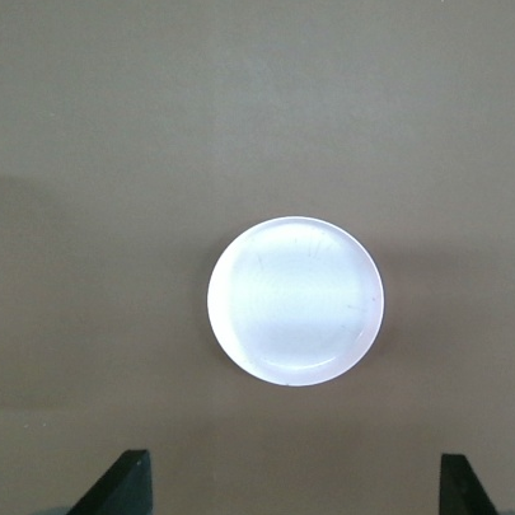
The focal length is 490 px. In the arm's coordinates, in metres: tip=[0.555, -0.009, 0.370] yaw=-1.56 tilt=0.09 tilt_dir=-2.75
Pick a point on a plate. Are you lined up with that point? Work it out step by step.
Plate: at (296, 286)
Spot straight below the gripper: (307, 273)
Offset right in the picture: about -0.011 m
Offset up in the picture: about -0.015 m
Picture right, in the arm's axes = (cos(yaw), sin(yaw)) = (cos(-1.56), sin(-1.56)) = (0.011, -1.000)
Picture up, in the arm's axes = (-sin(yaw), cos(yaw)) = (1.000, 0.011)
Move = offset right * picture right + offset up * picture up = -0.011 * (0.011, -1.000) + (-0.015) * (1.000, 0.011) = (-0.015, 0.011) m
New position = tip + move = (0.555, -0.009) + (-0.015, 0.011) = (0.540, 0.002) m
Length of the move = sqrt((-0.015)^2 + 0.011^2) = 0.019 m
Lined up (within 0.02 m)? 0.019 < 0.02, so yes
